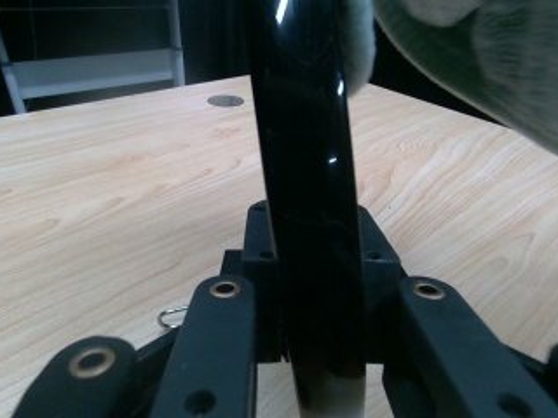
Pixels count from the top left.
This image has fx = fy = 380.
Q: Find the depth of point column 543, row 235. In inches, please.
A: 11.8
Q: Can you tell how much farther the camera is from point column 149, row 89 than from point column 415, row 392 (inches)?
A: 71.7
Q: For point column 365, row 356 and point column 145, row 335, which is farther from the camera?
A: point column 145, row 335
